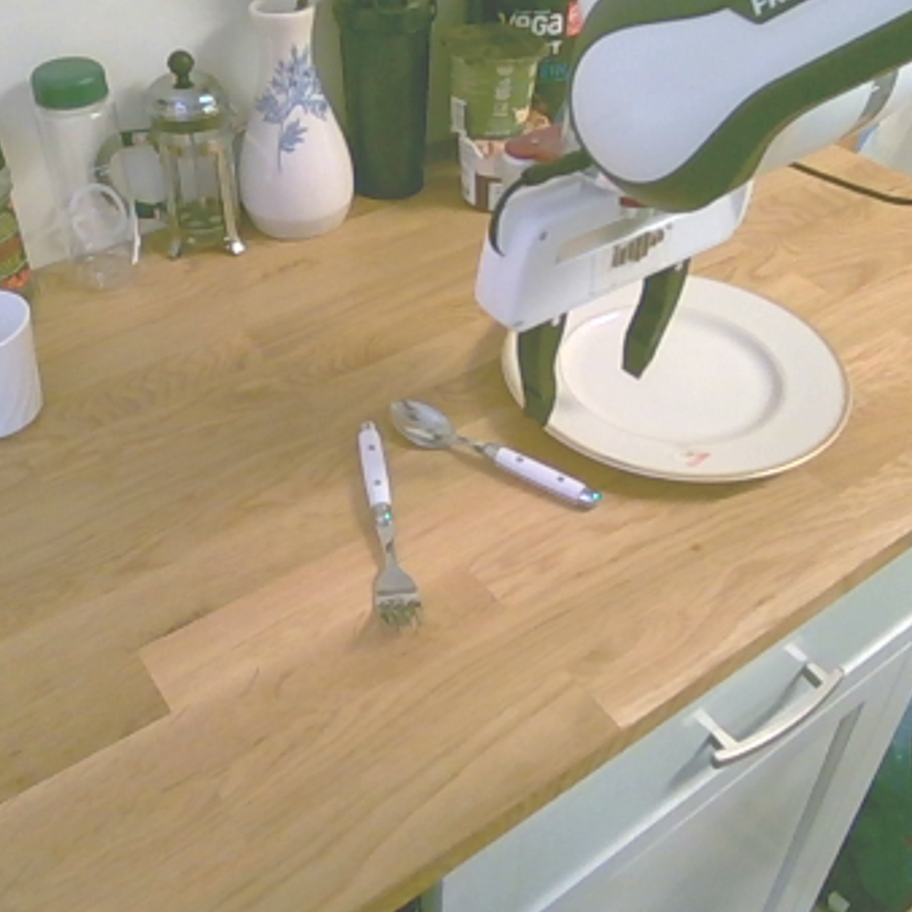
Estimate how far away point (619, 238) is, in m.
0.616
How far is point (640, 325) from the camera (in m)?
0.712
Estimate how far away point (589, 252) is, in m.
0.606
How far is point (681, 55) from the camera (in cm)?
41.2
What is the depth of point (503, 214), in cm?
56.8
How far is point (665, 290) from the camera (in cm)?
68.7
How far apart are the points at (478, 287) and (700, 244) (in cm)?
16.0
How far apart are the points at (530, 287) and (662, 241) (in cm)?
10.6
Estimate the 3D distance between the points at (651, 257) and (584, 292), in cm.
5.5
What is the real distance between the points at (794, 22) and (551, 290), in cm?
24.3
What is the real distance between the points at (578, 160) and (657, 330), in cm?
17.3
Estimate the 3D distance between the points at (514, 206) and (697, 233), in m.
0.155
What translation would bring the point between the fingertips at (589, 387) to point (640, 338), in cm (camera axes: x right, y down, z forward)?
3.5, -3.3, 0.0
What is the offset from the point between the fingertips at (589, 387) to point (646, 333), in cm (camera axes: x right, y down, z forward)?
3.7, -3.6, -0.6
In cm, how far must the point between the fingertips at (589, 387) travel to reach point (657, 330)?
5.8
